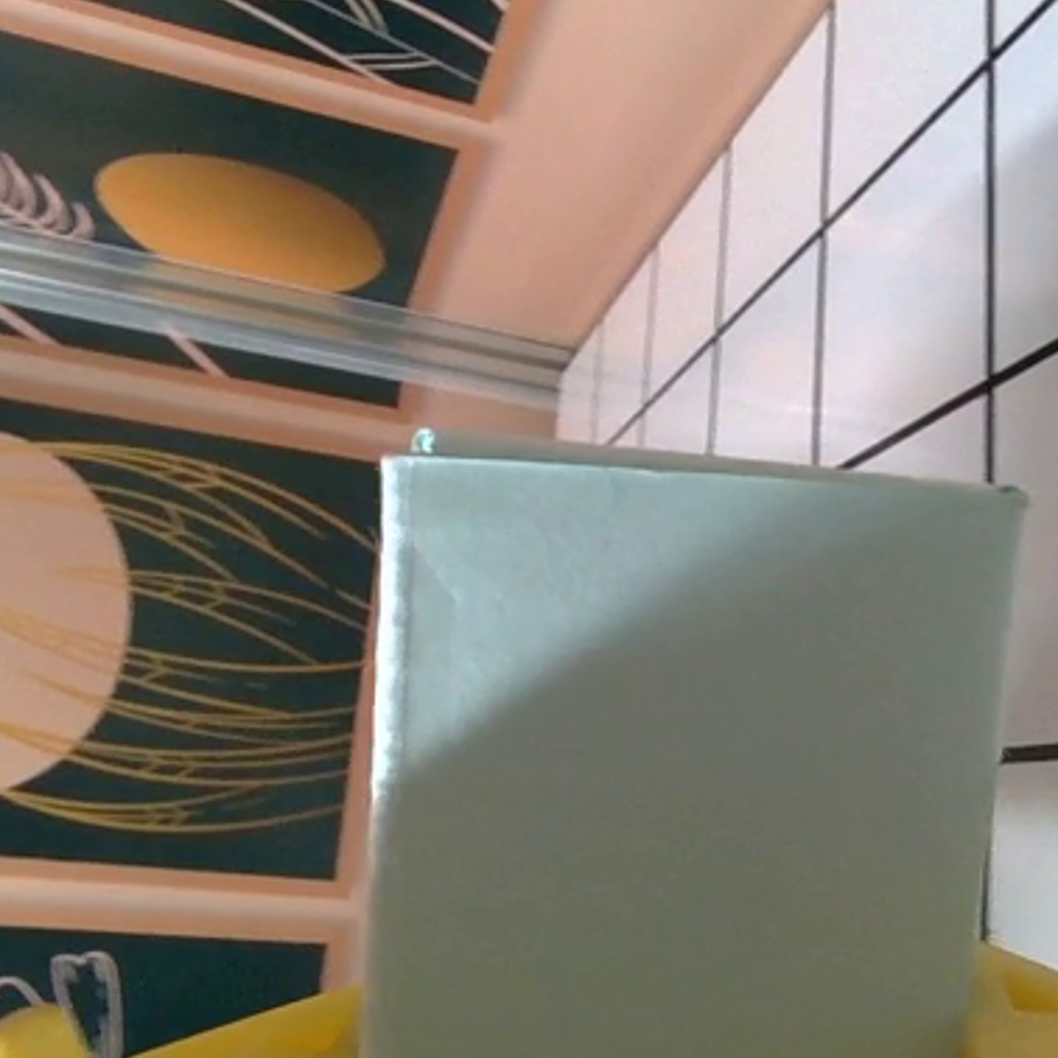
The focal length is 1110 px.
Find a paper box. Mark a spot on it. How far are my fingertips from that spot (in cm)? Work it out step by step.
Where the fingertips would meet: pixel (645, 1024), depth ≈ 9.3 cm
Paper box: pixel (692, 695), depth ≈ 7.1 cm
Ahead = object depth − fingertip depth = 7.1 − 9.3 = -2.2 cm
Right of the fingertips ≈ 0.3 cm
Down from the fingertips ≈ -2.9 cm
Total distance = √(ahead² + right² + down²) = √((-2.2)² + 0.3² + (-2.9)²) = 3.7 cm
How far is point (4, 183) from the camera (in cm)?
68.8
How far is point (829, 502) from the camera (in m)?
0.07
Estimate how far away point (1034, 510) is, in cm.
27.3
